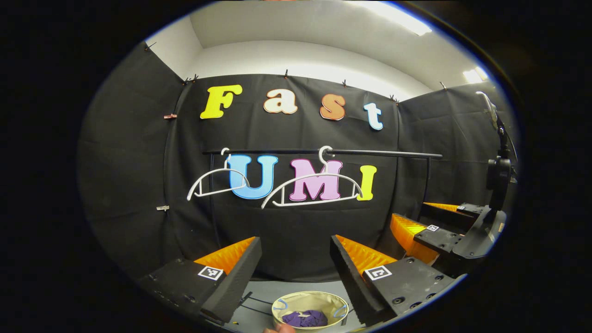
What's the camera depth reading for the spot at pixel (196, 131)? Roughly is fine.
Approximately 85 centimeters
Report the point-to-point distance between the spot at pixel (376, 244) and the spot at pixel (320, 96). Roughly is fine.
Approximately 159 centimeters
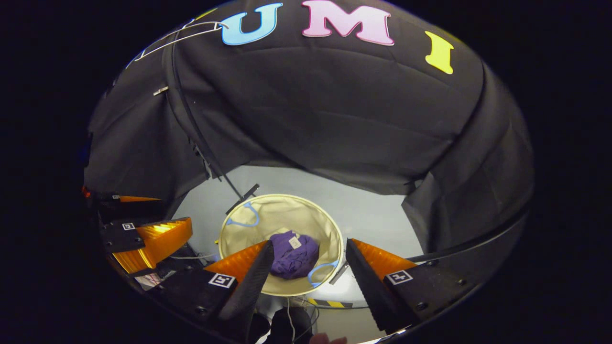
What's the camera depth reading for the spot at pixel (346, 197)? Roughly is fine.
Approximately 87 centimeters
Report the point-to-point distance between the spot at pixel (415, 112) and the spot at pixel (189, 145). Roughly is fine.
Approximately 143 centimeters
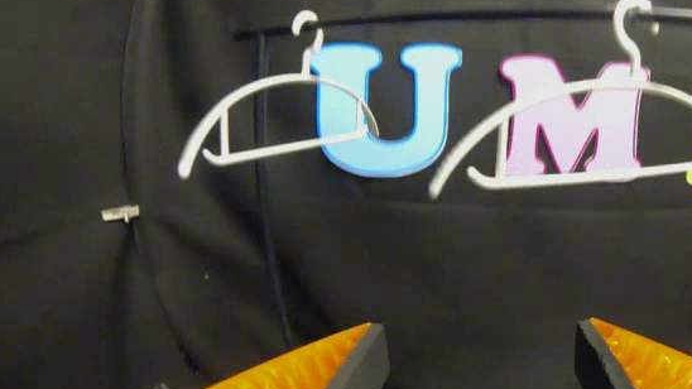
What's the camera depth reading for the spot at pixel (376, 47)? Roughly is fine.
Approximately 80 centimeters
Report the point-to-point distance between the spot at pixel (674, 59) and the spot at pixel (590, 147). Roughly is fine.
Approximately 33 centimeters
